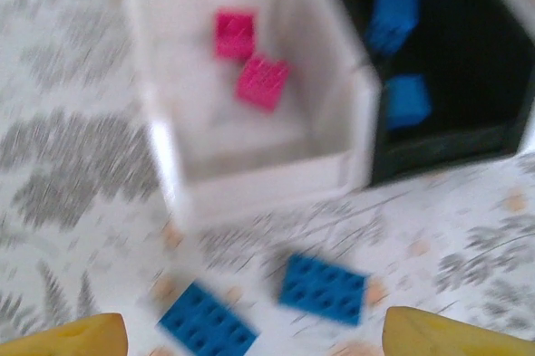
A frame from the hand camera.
- Would a small leftward shift of the gripper, as seen by the wrist camera, take it away from or toward the blue brick at 409,110?
a: toward
b: away from
- b
- Suppose a hand passes sideways just in front of the lens, blocking the blue brick at 409,110 earlier than the blue lego at 199,321. From which side, right or left, did it enter?
a: left
b: right
- b
- If the photo is cropped starting at the upper edge, would the blue brick at 409,110 be removed before the blue lego at 199,321?
a: no
b: yes
- b
- Suppose the image is rotated 180 degrees. Which of the blue brick at 409,110 or the blue lego at 199,321 would end up nearer the bottom edge?
a: the blue lego
b: the blue brick
- b
